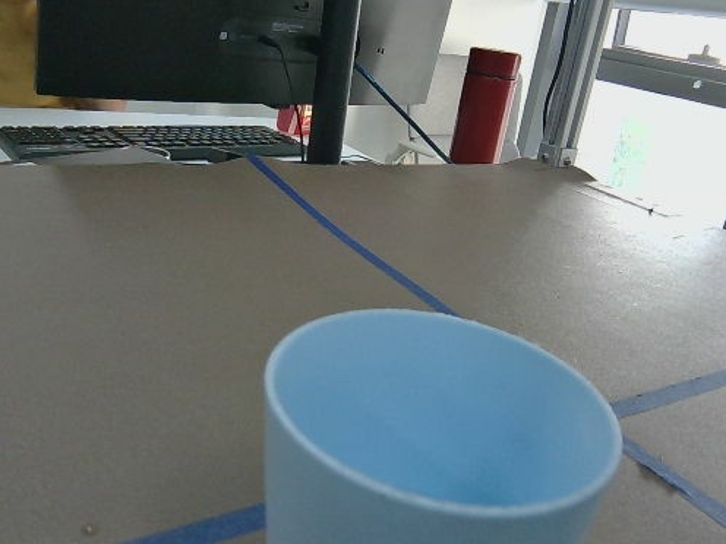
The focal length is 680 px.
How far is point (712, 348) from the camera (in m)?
0.399
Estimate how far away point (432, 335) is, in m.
0.193
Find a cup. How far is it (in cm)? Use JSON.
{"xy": [439, 451], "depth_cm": 19.6}
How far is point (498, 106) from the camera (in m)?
0.823
